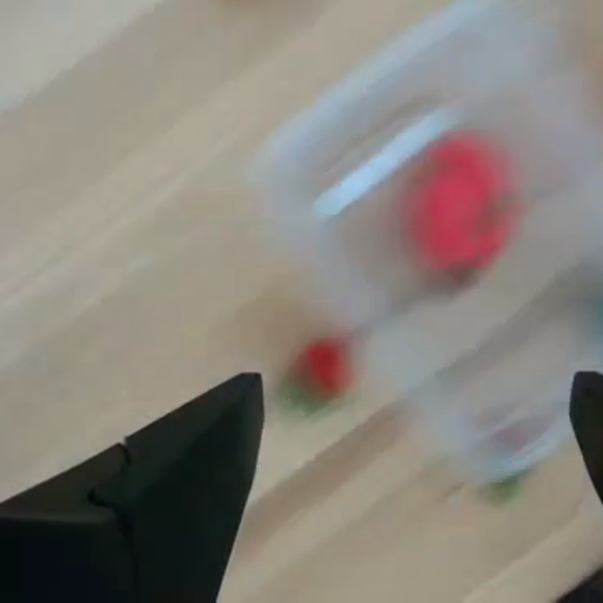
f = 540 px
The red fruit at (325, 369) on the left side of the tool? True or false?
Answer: True
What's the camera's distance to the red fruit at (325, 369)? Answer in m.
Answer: 0.301
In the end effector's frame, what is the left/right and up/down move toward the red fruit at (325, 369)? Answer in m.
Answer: left 0.037 and down 0.080
